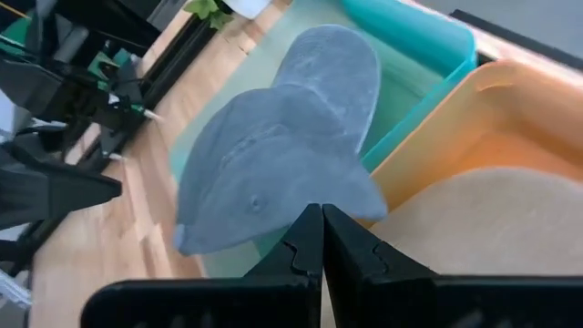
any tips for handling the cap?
grip it gently by the fabric
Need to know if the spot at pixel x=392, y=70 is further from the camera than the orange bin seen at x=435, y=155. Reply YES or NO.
YES
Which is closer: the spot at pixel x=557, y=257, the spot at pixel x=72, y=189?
the spot at pixel x=557, y=257
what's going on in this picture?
a grayish-blue cap hangs over a couple of colored bins on a wooden table, with black robot parts in view.
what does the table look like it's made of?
light-colored wood
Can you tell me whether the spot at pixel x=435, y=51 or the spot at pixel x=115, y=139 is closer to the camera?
the spot at pixel x=435, y=51
